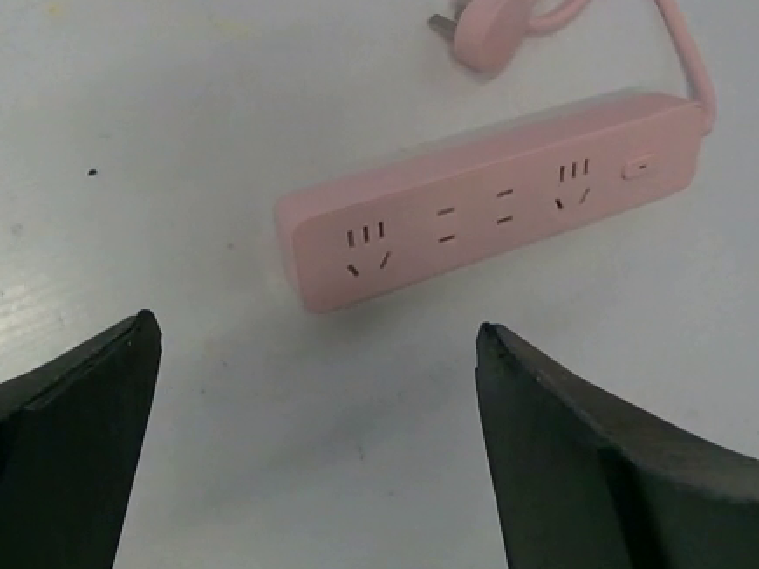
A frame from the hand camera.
Prompt: If columns are counted from the image's left edge, is the plug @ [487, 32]'s column number minus the long pink power strip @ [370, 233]'s positive or negative?
Response: Positive.

Prompt: If the plug is tapped gently on its left side as the camera sees it, so it shifts a bit, are the long pink power strip and the plug further apart or closer together afterwards?
Response: Further apart.

